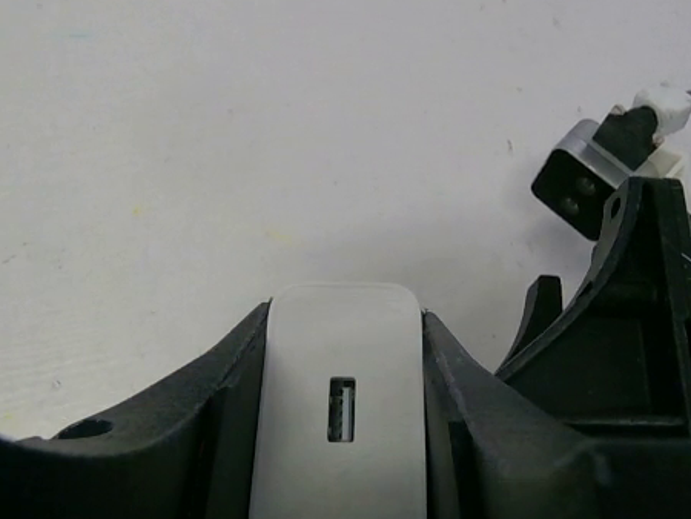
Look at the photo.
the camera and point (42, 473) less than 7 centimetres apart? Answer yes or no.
yes
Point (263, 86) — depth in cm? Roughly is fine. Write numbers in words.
thirty-five centimetres
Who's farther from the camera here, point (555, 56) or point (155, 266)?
point (555, 56)
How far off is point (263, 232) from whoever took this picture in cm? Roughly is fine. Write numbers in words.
thirty-one centimetres
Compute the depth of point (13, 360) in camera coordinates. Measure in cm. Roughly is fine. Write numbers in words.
twenty-seven centimetres
